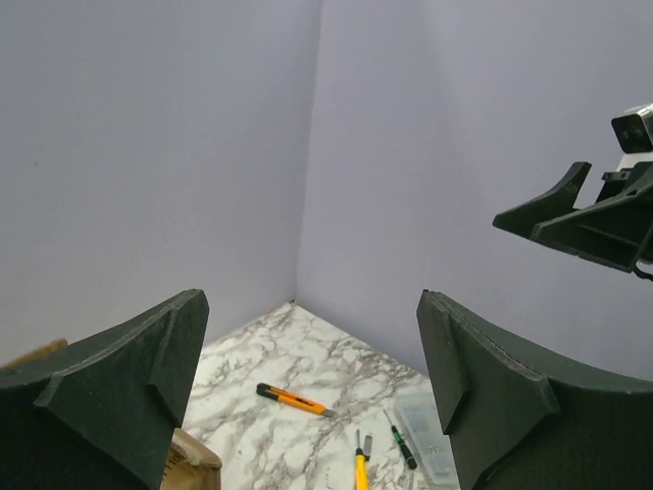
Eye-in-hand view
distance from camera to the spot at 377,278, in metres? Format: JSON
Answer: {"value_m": 1.063}
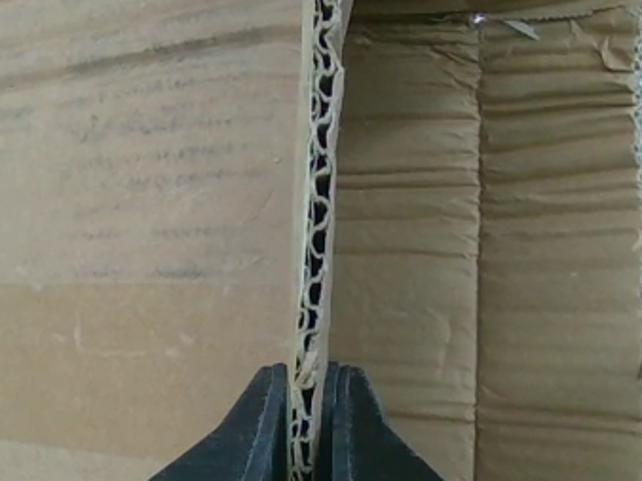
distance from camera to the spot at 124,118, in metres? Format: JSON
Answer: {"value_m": 0.205}
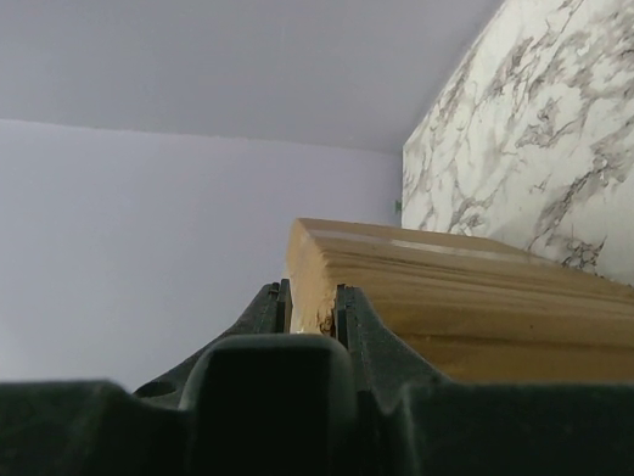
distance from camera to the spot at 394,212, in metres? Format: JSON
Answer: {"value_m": 0.916}
